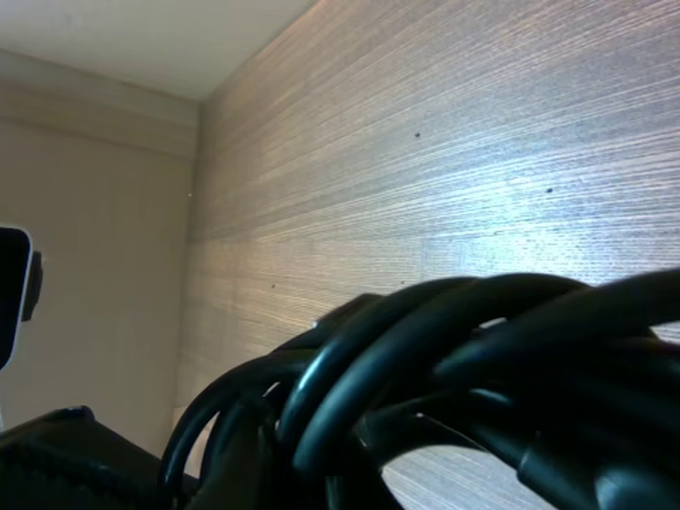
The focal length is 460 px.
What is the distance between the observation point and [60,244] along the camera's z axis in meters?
0.76

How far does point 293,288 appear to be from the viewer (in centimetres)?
51.8

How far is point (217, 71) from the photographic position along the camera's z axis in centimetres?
74.1

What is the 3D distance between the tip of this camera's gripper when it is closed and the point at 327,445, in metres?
0.02

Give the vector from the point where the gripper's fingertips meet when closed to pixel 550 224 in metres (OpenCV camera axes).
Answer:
(0.131, -0.052, 0.185)

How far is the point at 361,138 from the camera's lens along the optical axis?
439 millimetres

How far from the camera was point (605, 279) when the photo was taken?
0.25 metres

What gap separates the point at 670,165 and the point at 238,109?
1.974 feet

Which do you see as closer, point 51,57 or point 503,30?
point 503,30

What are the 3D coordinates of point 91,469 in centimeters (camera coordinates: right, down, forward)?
(-5.8, 5.1, 10.3)

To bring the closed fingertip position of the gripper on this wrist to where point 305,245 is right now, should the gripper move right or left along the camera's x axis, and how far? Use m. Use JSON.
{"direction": "left", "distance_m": 0.031}

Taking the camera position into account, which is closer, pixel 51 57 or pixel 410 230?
pixel 410 230

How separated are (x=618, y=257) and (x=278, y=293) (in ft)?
1.23

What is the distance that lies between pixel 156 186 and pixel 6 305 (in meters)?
0.77

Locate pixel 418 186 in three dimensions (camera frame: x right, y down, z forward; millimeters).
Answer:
(61, -54, 371)

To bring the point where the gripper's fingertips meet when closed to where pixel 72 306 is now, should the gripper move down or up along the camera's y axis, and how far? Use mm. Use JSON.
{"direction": "down", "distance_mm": 56}

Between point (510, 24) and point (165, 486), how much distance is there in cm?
33.3

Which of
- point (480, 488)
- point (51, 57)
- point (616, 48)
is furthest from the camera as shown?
point (51, 57)

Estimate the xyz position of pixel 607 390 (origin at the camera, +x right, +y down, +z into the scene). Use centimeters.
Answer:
(4.8, 2.4, 8.6)

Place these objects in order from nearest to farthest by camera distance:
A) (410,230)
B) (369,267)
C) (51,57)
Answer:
(410,230) < (369,267) < (51,57)

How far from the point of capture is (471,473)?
308mm

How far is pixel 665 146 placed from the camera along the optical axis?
0.24 m

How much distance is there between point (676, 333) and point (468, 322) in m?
0.20

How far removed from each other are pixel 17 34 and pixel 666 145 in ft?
2.67

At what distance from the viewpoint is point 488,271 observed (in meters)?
0.31

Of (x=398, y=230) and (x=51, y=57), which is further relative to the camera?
(x=51, y=57)

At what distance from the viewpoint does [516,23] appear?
0.31 metres
